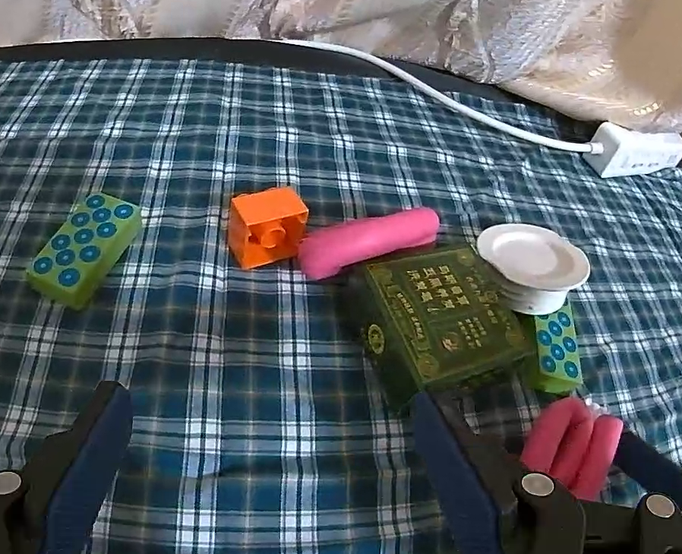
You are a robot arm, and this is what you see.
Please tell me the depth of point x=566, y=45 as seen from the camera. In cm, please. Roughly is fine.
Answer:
I'd estimate 38 centimetres.
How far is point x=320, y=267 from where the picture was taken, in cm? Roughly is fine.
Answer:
Looks like 20 centimetres.
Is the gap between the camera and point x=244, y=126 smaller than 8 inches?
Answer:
No.
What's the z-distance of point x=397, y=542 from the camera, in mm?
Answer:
Maybe 160 millimetres.
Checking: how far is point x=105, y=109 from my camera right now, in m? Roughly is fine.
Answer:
Around 0.28 metres.
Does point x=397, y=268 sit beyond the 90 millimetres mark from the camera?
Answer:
Yes.
